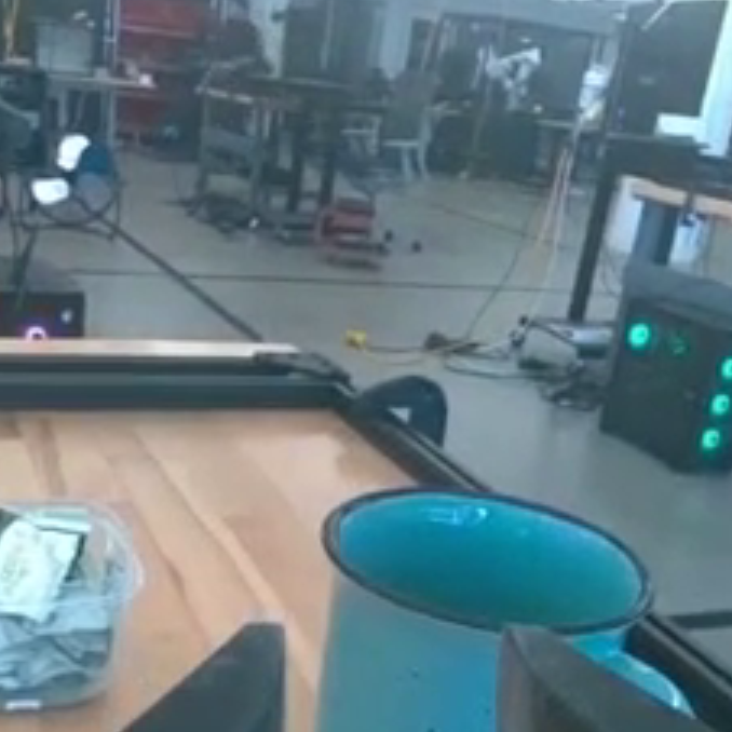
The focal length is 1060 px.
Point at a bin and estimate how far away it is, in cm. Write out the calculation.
Pixel: (24, 617)
Opposite edges: (15, 506), (49, 708)
Size in the image = sqrt((49 - 15)^2 + (708 - 506)^2) = 205 px
Actual size: about 8.0 cm
Depth = focal length * actual size / size in the image = 1060 * 8.0 / 205 = 41.4 cm
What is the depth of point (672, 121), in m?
3.722
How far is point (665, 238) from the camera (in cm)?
374.5
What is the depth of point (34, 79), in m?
0.596
